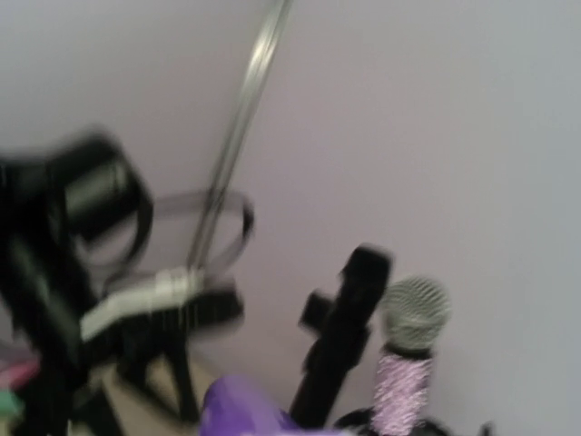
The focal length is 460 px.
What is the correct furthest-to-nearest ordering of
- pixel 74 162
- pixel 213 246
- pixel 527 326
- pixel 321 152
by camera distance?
pixel 213 246 > pixel 321 152 > pixel 527 326 > pixel 74 162

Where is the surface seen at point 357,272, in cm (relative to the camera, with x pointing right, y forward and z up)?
(6.8, 43.6, -5.1)

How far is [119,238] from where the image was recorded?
756mm

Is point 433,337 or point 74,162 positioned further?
point 433,337

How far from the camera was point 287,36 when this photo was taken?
84.8 cm

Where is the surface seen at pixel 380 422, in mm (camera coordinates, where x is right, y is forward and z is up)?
(73, 335, -157)

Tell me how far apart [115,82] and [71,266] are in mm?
432

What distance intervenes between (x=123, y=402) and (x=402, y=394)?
0.524m

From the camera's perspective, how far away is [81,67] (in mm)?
583

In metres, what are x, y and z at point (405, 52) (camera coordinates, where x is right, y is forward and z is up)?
(0.197, 0.727, 0.274)

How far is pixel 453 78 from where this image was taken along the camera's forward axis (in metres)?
0.685

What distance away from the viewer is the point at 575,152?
589 millimetres

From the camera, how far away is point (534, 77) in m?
0.620

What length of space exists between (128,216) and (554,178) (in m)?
0.574

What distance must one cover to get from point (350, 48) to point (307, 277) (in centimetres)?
40.8

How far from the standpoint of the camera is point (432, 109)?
2.302 feet

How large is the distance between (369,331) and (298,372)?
401 mm

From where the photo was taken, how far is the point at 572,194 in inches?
23.23

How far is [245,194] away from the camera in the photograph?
2.893 ft

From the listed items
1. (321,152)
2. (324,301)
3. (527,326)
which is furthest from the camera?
(321,152)

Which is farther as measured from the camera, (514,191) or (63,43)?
(514,191)

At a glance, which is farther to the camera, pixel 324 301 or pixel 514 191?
pixel 514 191

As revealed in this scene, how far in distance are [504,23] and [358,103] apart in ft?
0.885
